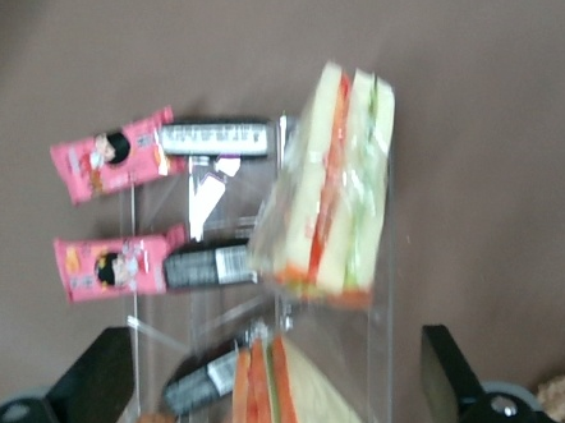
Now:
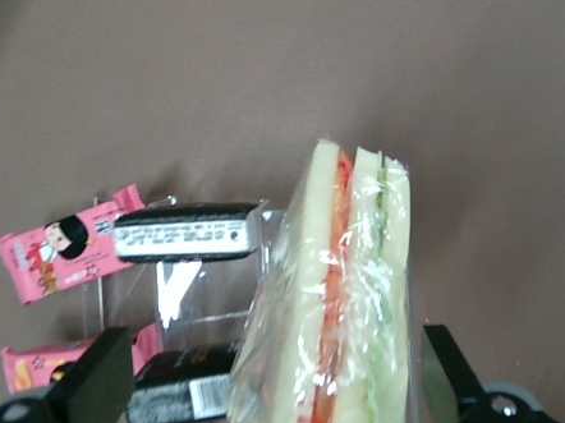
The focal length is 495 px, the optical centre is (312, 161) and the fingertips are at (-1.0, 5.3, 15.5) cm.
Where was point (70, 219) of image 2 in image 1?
[116, 134]
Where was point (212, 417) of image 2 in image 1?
[232, 278]
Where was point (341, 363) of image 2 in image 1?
[337, 205]
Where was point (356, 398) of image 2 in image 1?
[345, 227]
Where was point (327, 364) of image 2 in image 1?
[327, 204]
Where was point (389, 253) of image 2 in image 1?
[377, 138]
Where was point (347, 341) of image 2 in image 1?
[341, 192]
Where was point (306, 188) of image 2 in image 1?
[317, 93]
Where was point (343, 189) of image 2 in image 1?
[343, 98]
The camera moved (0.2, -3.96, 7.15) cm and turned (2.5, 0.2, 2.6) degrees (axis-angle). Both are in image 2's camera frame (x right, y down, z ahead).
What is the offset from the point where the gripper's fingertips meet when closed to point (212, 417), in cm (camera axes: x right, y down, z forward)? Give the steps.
In image 1: (232, 278)
Lens distortion: small
Corrected for the turn = (232, 278) rotated by (-2.5, -0.2, -2.6) degrees = (235, 305)
Shift in y = 305 - 417 = -112 px
Pixels from centre = 305 - 161 = 144 px
Depth = (focal length * move down - pixels from centre * move ahead) / shift = (495 * (-3.96) - 144 * 7.15) / (-112) = (-1960.2 - 1029.6) / (-112) = -2989.8 / (-112) = 26.7 cm
Right of the camera ~ -5.4 cm
Down from the camera ~ 14.0 cm
From the fingertips = (right, down, depth) - fingertips = (-5.4, 14.0, 26.7) - (-1.0, 5.3, 15.5) = (-4.4, 8.7, 11.2) cm
Would the fingertips close on that exact spot? no
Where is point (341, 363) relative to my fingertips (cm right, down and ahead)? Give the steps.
In image 1: (337, 205)
Lens distortion: small
Corrected for the turn = (337, 205) rotated by (-2.5, -0.2, -2.6) degrees = (338, 226)
Shift in y = 226 - 363 = -137 px
Pixels from centre = 226 - 161 = 65 px
Depth = (focal length * move down - pixels from centre * move ahead) / shift = (495 * (-3.96) - 65 * 7.15) / (-137) = (-1960.2 - 464.75) / (-137) = -2424.95 / (-137) = 17.7 cm
Right of the camera = (x - centre x) * depth / focal length = (341 - 312) * 17.7 / 495 = 1.0 cm
Down from the camera = (y - centre y) * depth / focal length = (363 - 161) * 17.7 / 495 = 7.2 cm
From the fingertips = (right, down, depth) - fingertips = (1.0, 7.2, 17.7) - (-1.0, 5.3, 15.5) = (2.0, 1.9, 2.2) cm
Would the fingertips close on that exact spot? no
